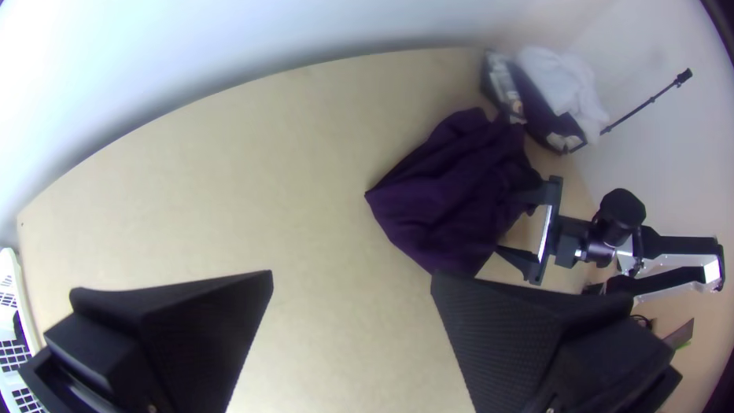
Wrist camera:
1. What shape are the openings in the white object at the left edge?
Small rectangles
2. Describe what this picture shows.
Seen between two dark gripper fingers, a robot arm reaches over a crumpled dark purple cloth on a pale tan table, with a pile of other fabric and a white basket at the edges.
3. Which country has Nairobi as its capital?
Kenya
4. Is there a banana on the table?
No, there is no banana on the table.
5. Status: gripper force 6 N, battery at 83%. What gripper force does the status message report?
The gripper force is 6 N.
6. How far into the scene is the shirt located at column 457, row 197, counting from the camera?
~333 mm.
